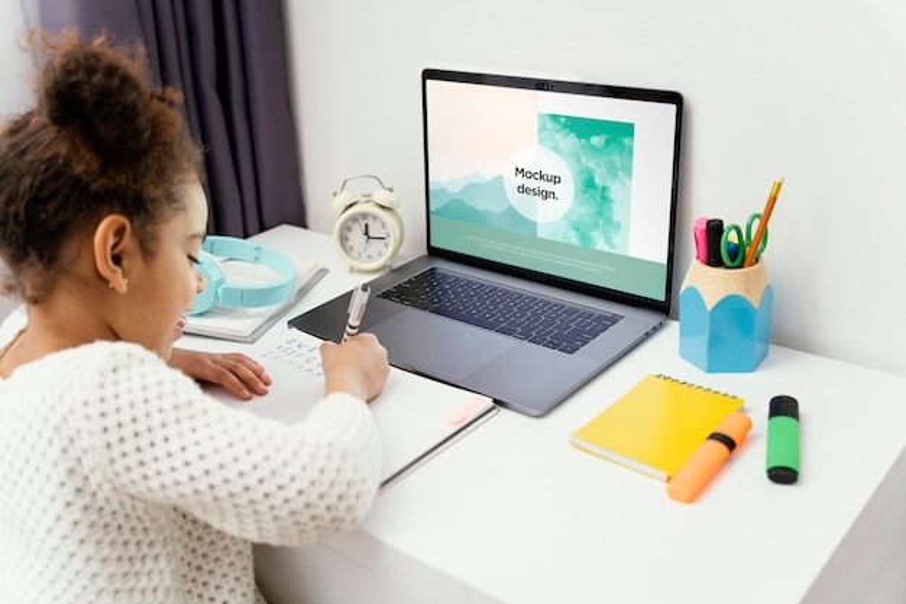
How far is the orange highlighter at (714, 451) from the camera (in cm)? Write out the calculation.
Edges: (749, 416), (672, 500)
Real span across the view ~ 10.2 cm
Span in the image = sqrt((749 - 672)**2 + (500 - 416)**2) = 114 px
Focal length ~ 940 px
Distance from the camera = focal length * real span / span in the image = 940 * 10.2 / 114 = 84.1 cm
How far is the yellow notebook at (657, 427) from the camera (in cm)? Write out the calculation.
Edges: (570, 440), (744, 402)
Real span across the view ~ 17.4 cm
Span in the image = sqrt((744 - 570)**2 + (440 - 402)**2) = 178 px
Distance from the camera = focal length * real span / span in the image = 940 * 17.4 / 178 = 91.9 cm
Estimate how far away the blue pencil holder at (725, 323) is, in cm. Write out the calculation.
Edges: (725, 268), (725, 373)
Real span across the view ~ 11.3 cm
Span in the image = 373 - 268 = 105 px
Distance from the camera = focal length * real span / span in the image = 940 * 11.3 / 105 = 101.2 cm
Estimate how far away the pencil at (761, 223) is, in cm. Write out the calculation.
Edges: (778, 180), (747, 267)
Real span across the view ~ 9.7 cm
Span in the image = sqrt((778 - 747)**2 + (267 - 180)**2) = 92 px
Distance from the camera = focal length * real span / span in the image = 940 * 9.7 / 92 = 99.1 cm
